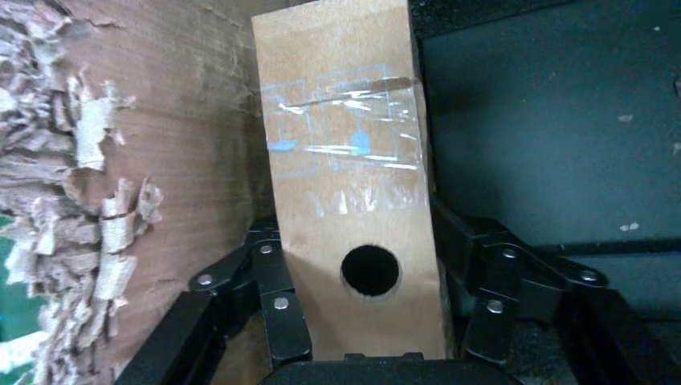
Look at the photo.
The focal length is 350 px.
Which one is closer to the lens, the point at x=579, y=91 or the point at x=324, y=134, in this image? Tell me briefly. The point at x=324, y=134, I think.
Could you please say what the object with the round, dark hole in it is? A cardboard box
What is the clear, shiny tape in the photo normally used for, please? Sticking or sealing things
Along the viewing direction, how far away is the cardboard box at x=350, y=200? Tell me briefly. Looks like 4.9 inches.
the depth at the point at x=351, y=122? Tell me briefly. Approximately 4.8 inches.
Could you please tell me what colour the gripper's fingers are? The gripper's fingers are black.
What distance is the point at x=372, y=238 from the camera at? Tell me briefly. Looks like 4.9 inches.
